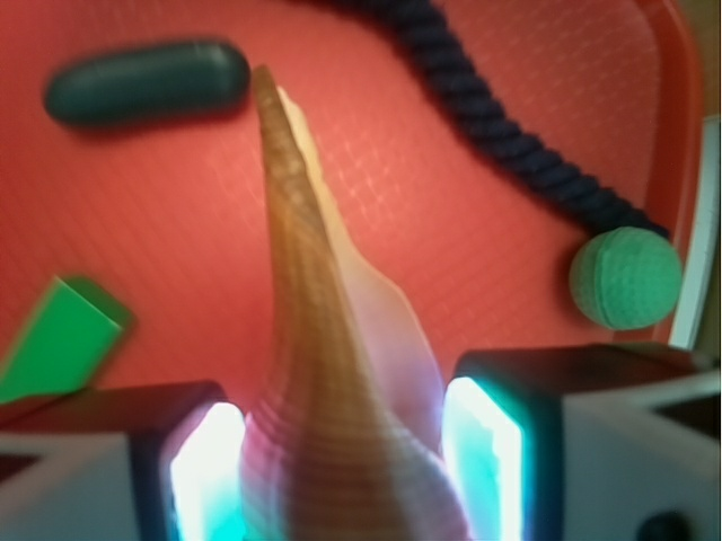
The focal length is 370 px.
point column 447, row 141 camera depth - 15.0 centimeters
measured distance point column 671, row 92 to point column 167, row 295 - 24.4 centimeters
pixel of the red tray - column 170, row 215
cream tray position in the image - no cream tray visible
